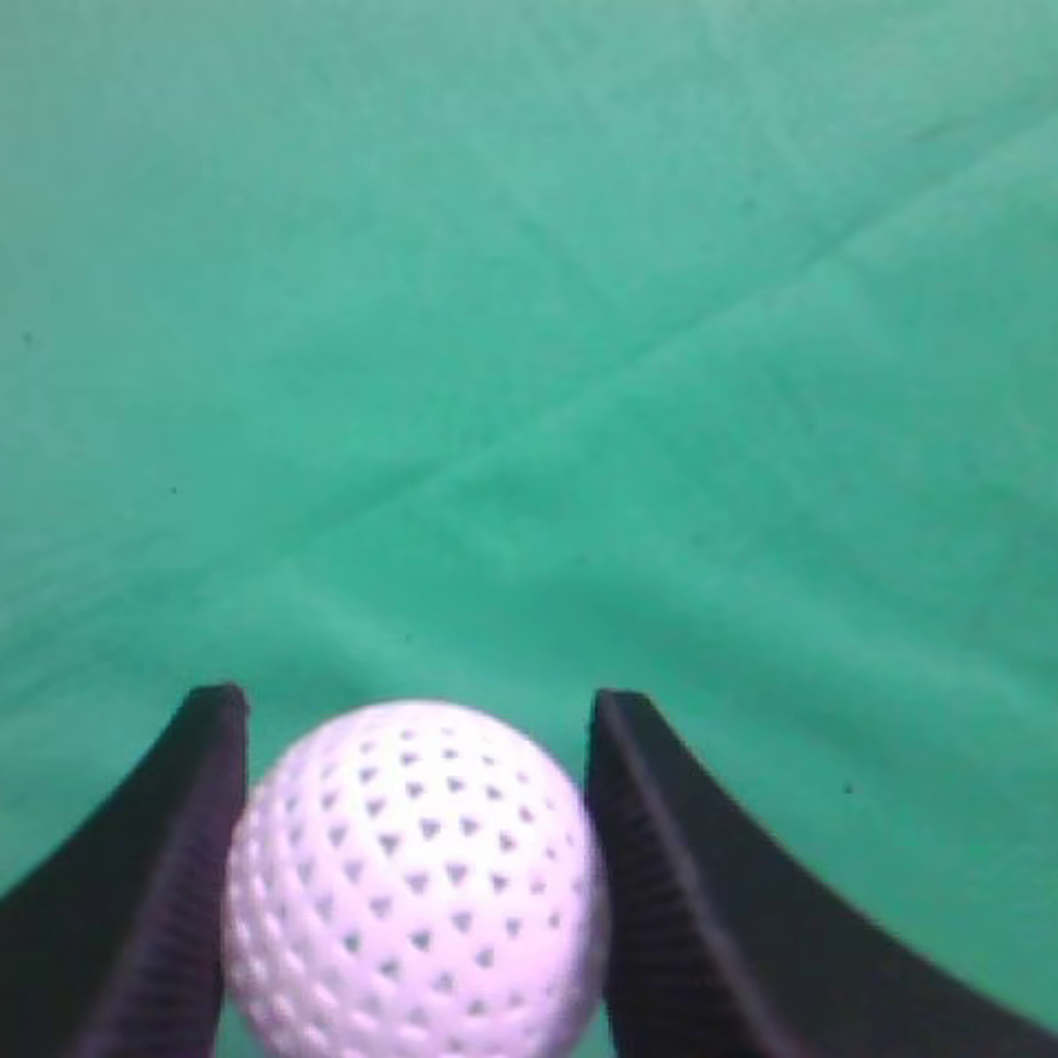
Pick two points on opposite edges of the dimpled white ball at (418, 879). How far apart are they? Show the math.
Physical size ≈ 3.4 cm
Edge pixels: (228, 879), (598, 879)
Apparent size = 598 - 228 = 370 px
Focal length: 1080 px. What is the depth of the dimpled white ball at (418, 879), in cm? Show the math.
Distance = focal length × physical size / apparent size = 1080 × 3.4 / 370 = 9.9 cm
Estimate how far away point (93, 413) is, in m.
0.224
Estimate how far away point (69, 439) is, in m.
0.225
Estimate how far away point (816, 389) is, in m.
0.225
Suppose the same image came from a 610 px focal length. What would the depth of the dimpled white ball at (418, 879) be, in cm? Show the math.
Distance = focal length × physical size / apparent size = 610 × 3.4 / 370 = 5.6 cm
